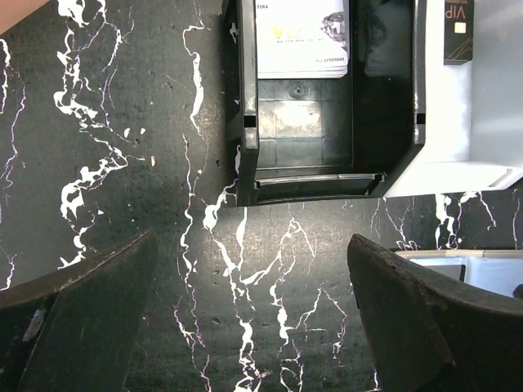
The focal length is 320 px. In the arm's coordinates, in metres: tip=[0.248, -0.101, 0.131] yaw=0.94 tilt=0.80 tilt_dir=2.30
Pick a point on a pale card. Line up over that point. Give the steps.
Pale card: at (302, 37)
Going straight down, the gripper lands at: (223, 207)
Offset right in the image ≈ 0.061 m
Offset up in the image ≈ 0.135 m
Image right, in the arm's axes = (cos(yaw), sin(yaw)) = (cos(0.94), sin(0.94)) = (0.590, 0.808)
Image up, in the arm's axes = (-sin(yaw), cos(yaw)) = (-0.808, 0.590)
Move = offset right * image right + offset up * image up = 0.061 * (0.590, 0.808) + 0.135 * (-0.808, 0.590) = (-0.073, 0.129) m
New position = tip + move = (0.248, -0.101) + (-0.073, 0.129) = (0.175, 0.028) m
Distance to move = sqrt((-0.073)^2 + 0.129^2) = 0.148 m
Lined up before moving (within 0.02 m)? 0.148 >= 0.02, so no
